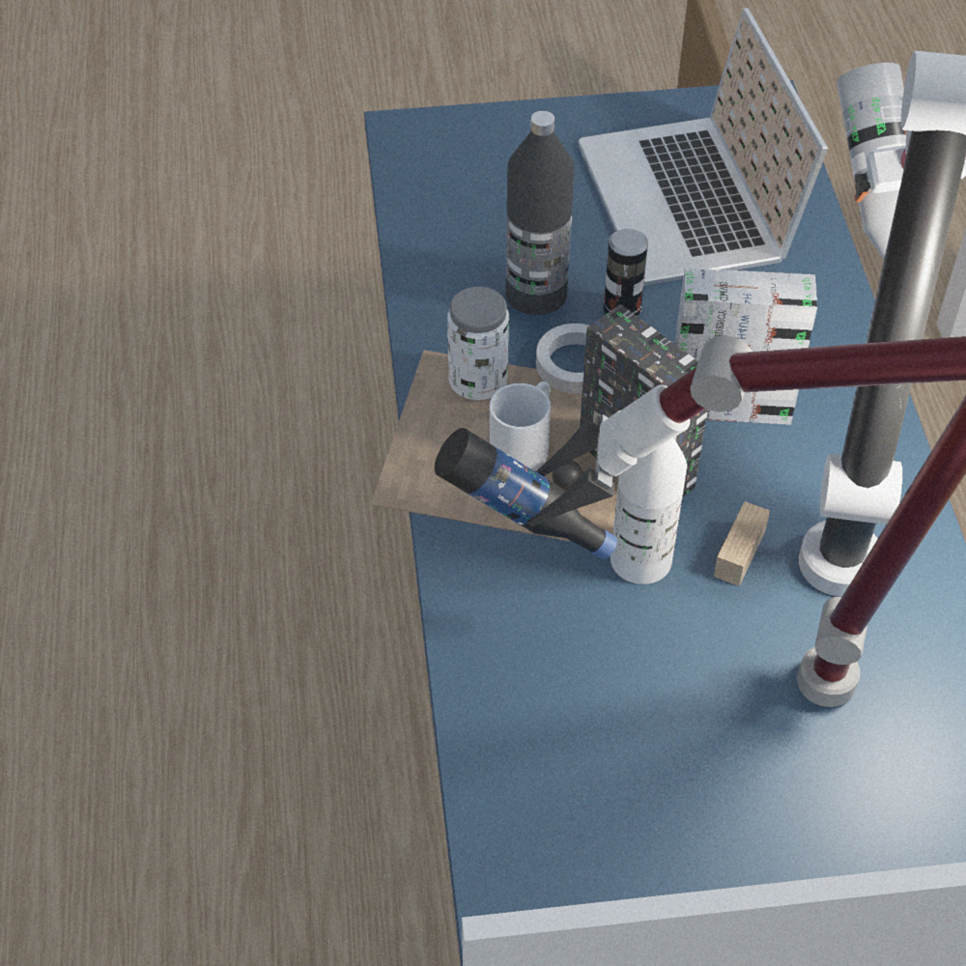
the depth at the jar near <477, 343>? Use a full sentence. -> The distance from the camera to the jar near <477, 343> comes out to 2.14 meters.
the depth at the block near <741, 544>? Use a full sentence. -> The distance from the camera to the block near <741, 544> comes out to 2.03 meters.
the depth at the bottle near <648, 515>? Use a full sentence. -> The distance from the camera to the bottle near <648, 515> comes out to 1.94 meters.
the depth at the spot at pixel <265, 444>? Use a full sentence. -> The distance from the camera to the spot at pixel <265, 444> comes out to 3.28 meters.
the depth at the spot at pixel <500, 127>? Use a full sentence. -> The distance from the camera to the spot at pixel <500, 127> comes out to 2.59 meters.
